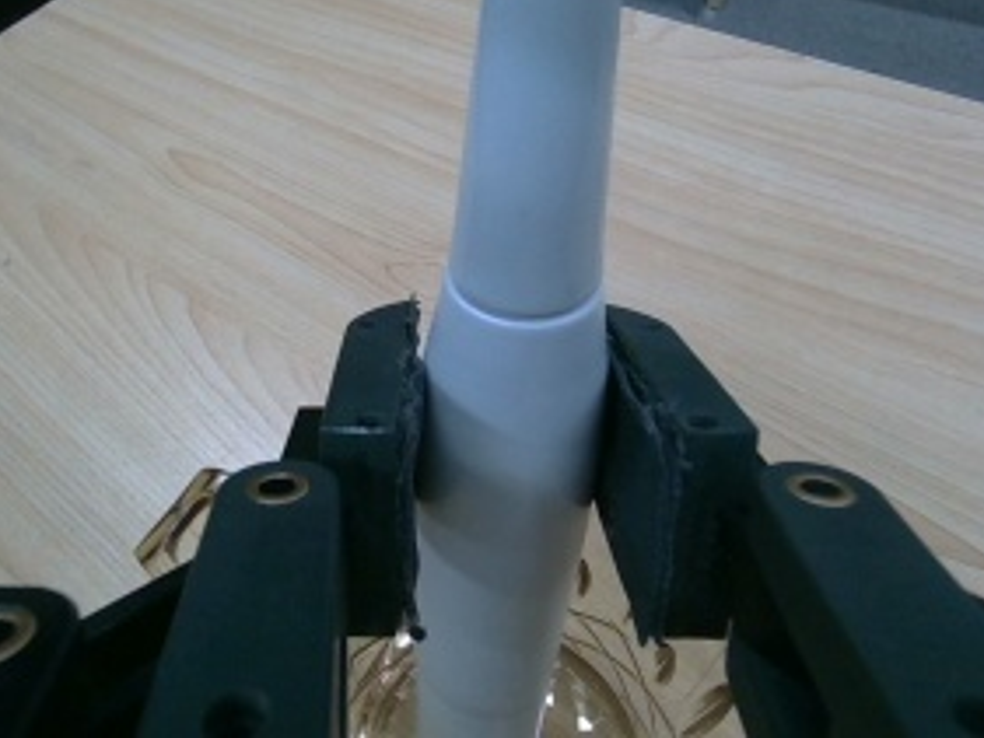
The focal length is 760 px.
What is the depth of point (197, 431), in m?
0.24
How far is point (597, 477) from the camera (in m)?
0.10
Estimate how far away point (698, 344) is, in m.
0.24
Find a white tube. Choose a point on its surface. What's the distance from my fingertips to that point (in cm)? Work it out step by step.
Where the fingertips would meet: pixel (496, 376), depth ≈ 11.2 cm
White tube: pixel (516, 344), depth ≈ 8.4 cm
Forward = object depth − fingertip depth = 8.4 − 11.2 = -2.8 cm
Right of the fingertips ≈ 0.0 cm
Down from the fingertips ≈ -0.6 cm
Total distance = √(forward² + right² + down²) = √((-2.8)² + 0.0² + (-0.6)²) = 2.9 cm
